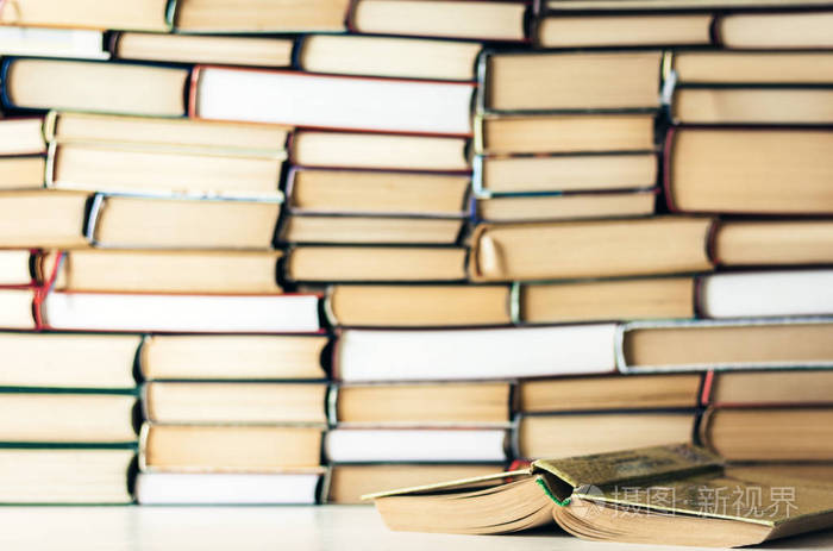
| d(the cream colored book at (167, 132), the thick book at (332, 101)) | 11.5 centimetres |
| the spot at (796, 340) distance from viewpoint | 91.2 centimetres |
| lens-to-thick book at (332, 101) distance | 92.9 centimetres |
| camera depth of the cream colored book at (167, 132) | 92.4 centimetres |
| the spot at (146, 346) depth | 92.1 centimetres |
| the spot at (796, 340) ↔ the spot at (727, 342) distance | 4.6 centimetres |
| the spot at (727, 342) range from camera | 91.7 centimetres |
